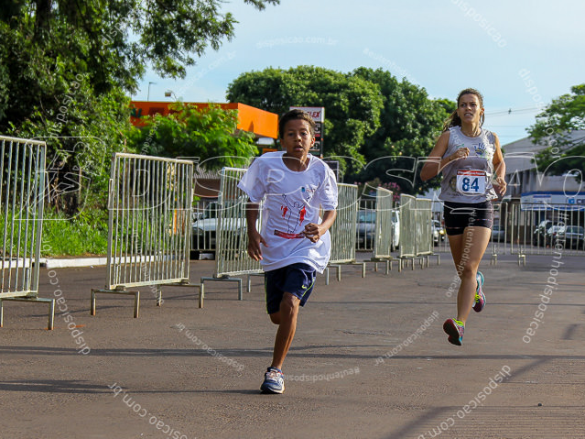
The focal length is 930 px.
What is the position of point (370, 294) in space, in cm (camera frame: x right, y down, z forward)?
(115, 111, 1377)

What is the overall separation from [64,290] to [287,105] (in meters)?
34.9

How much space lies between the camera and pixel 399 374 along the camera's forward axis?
6.58 m

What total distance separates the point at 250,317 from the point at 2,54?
41.5ft

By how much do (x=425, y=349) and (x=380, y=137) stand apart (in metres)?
43.8

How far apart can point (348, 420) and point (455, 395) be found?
1025 mm

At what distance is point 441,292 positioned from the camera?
568 inches

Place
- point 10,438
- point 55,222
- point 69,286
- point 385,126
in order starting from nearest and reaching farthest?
point 10,438 < point 69,286 < point 55,222 < point 385,126

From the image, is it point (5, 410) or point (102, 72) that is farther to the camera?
point (102, 72)

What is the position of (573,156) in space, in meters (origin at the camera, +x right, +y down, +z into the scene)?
(16.20, -3.64, 53.41)

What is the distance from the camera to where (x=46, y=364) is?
6.69 m

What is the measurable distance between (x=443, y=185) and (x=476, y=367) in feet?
4.61

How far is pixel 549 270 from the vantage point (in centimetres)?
2170

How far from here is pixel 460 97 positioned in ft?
23.4

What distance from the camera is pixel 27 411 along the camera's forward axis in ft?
16.6

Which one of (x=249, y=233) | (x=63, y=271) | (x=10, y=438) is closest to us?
(x=10, y=438)

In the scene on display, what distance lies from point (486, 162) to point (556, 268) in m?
16.5

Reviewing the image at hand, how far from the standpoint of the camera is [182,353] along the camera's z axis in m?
7.37

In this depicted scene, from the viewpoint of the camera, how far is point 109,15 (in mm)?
21625

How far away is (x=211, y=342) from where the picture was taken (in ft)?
26.4

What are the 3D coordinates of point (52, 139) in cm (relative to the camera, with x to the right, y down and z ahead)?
(-560, -186, 2180)

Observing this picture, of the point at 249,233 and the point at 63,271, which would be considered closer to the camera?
the point at 249,233

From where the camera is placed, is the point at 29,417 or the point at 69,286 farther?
the point at 69,286
